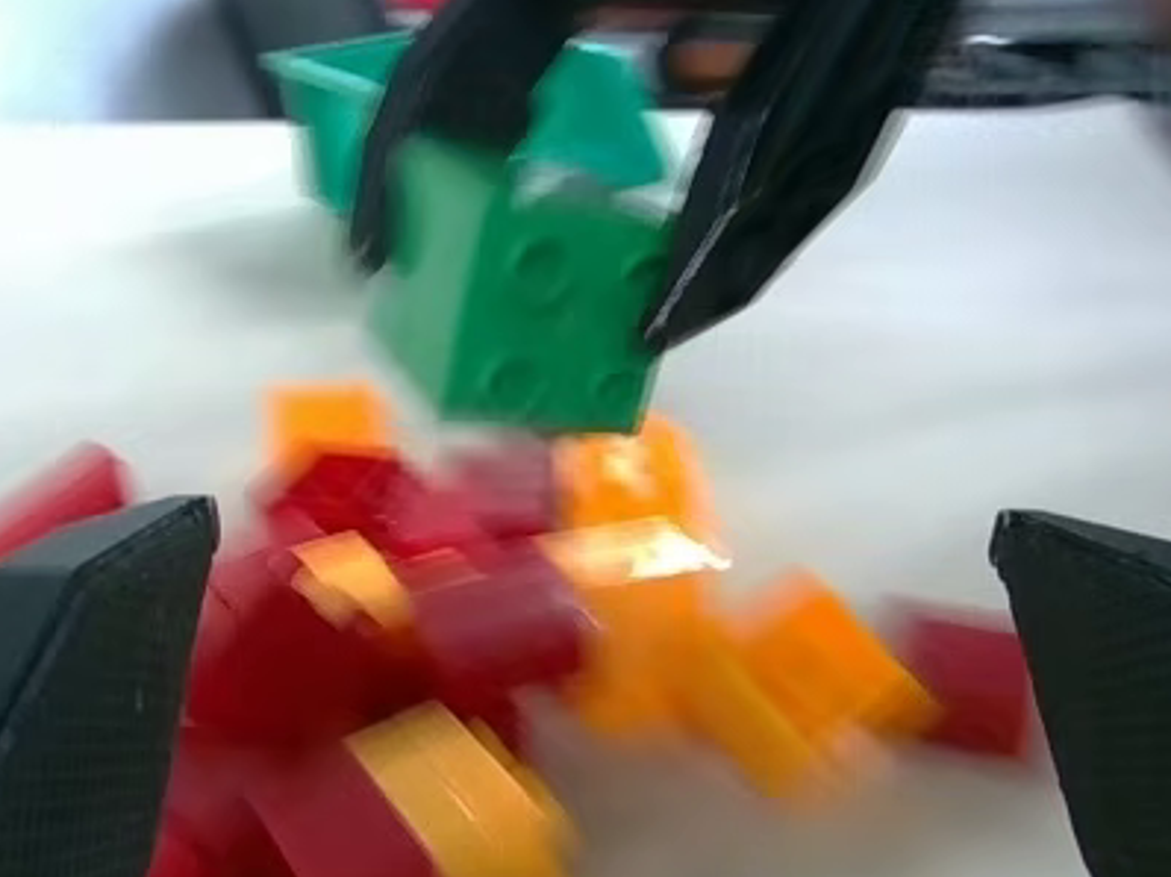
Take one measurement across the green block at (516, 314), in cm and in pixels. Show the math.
Physical size: about 3.7 cm
Edge pixels: (496, 422), (540, 188)
Size in pixels = sqrt((540 - 496)^2 + (422 - 188)^2) = 238 px
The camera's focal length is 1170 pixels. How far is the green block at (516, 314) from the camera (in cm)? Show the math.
Depth = focal length * physical size / size in pixels = 1170 * 3.7 / 238 = 18.2 cm
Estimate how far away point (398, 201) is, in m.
0.193
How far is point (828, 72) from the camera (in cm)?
16.2
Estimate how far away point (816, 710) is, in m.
0.221
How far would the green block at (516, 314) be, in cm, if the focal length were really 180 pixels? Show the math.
Depth = focal length * physical size / size in pixels = 180 * 3.7 / 238 = 2.8 cm
